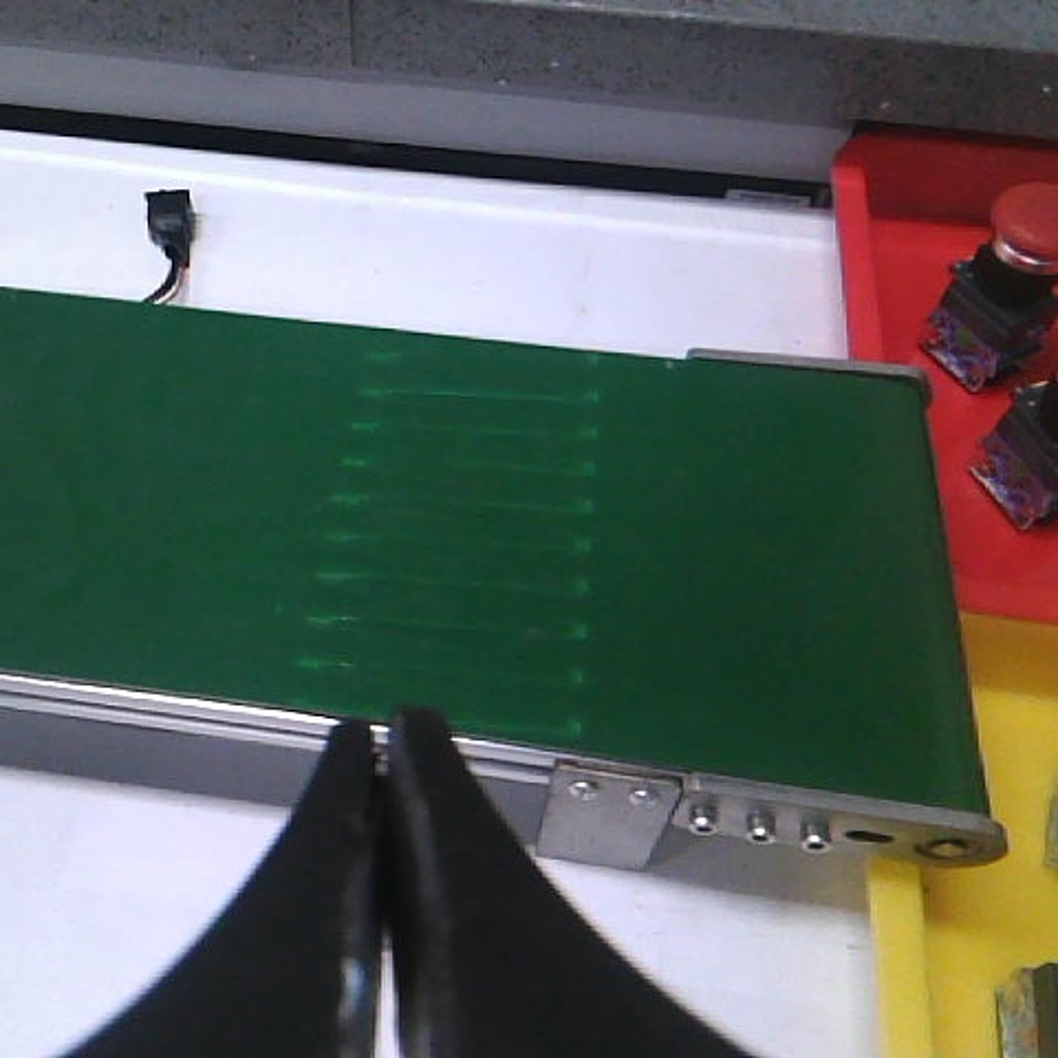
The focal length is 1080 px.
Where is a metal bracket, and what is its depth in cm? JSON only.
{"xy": [605, 816], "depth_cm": 30.2}
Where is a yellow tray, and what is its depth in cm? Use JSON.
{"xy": [953, 931], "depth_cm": 32.1}
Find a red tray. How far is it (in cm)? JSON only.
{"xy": [913, 192], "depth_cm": 49.1}
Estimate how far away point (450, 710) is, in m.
0.294
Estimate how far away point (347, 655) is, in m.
0.305
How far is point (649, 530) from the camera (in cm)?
32.7
